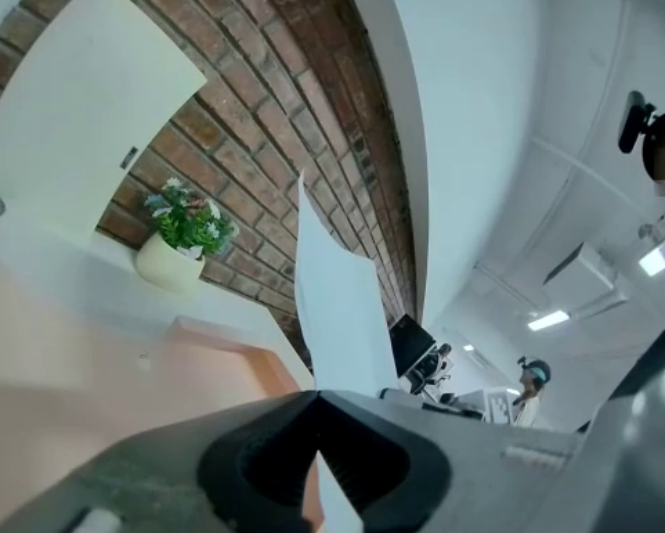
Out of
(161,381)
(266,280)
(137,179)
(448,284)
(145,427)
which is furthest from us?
(448,284)

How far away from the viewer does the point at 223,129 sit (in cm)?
32.9

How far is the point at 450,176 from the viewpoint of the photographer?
71.1 cm

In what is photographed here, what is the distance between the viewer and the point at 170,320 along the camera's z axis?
27.3 cm

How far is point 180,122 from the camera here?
27.1cm

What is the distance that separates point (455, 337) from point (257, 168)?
4.837 metres

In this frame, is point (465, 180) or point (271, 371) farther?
point (465, 180)

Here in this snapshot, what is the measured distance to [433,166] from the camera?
0.601 m

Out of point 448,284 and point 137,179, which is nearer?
point 137,179

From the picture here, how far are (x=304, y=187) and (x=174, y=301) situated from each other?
1.344 ft

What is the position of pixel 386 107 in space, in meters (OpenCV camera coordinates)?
(0.165, -0.467, 0.535)

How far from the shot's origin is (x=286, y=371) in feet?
1.088

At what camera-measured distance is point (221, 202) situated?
40.9 cm

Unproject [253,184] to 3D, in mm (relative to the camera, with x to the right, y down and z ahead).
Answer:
(-174, -187, 437)

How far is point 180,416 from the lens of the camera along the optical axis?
0.533ft

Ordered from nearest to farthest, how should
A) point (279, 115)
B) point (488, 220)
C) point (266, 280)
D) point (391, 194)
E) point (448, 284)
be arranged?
point (279, 115) → point (266, 280) → point (391, 194) → point (488, 220) → point (448, 284)

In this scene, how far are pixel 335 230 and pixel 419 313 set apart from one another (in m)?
2.048

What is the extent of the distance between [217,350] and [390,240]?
35.40 inches

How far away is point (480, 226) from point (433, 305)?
3.817 ft

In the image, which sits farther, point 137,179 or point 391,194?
point 391,194

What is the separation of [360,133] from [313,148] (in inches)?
6.33

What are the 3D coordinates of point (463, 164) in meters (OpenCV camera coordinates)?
(0.522, -0.408, 0.729)

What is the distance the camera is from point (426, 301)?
1908 mm
